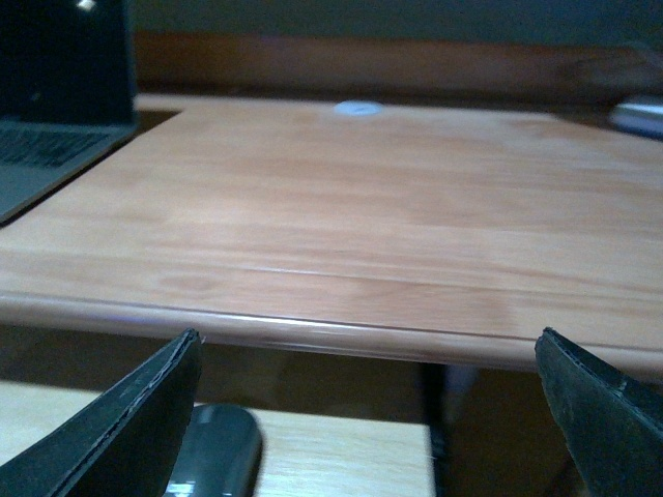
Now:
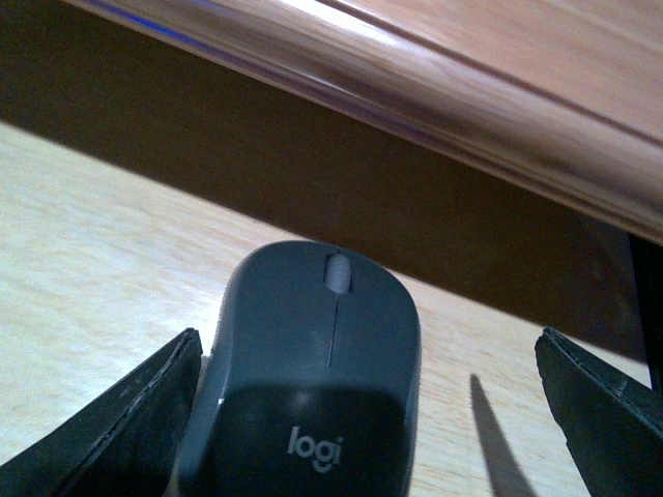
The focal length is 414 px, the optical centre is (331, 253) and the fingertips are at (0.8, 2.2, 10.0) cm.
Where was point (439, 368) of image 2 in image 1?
[287, 458]
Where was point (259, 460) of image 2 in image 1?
out of view
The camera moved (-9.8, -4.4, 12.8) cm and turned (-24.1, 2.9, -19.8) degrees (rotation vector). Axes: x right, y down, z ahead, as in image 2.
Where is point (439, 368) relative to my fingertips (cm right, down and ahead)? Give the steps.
In image 1: (287, 458)
Lens distortion: small
Without the rotation = (287, 458) rotated by (24.1, -2.9, 19.8) degrees = (238, 246)
Shift in x = 238 - 439 = -201 px
Pixels from centre = 238 - 331 = -93 px
Depth = (focal length · move right - pixels from centre · move ahead) / shift = (414 · (-9.8) - (-93) · 12.8) / (-201) = (-4057.2 - (-1190.4)) / (-201) = -2866.8 / (-201) = 14.3 cm
Right of the camera = (x - centre x) · depth / focal length = (439 - 331) · 14.3 / 414 = 3.7 cm
Down from the camera = (y - centre y) · depth / focal length = (368 - 253) · 14.3 / 414 = 4.0 cm
From the fingertips = (right, down, depth) - fingertips = (3.7, 4.0, 14.3) - (0.8, 2.2, 10.0) = (2.9, 1.8, 4.3) cm
Between the fingers? no
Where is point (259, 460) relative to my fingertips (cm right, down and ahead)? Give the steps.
In image 1: out of view, so can't triangulate
Estimated depth ≈ 8.1 cm
Right of the camera = (x - centre x) · depth / focal length = (259 - 331) · 8.1 / 414 = -1.4 cm
Down from the camera = (y - centre y) · depth / focal length = (460 - 253) · 8.1 / 414 = 4.0 cm
From the fingertips = (right, down, depth) - fingertips = (-1.4, 4.0, 8.1) - (0.8, 2.2, 10.0) = (-2.2, 1.8, -1.9) cm
Between the fingers? maybe
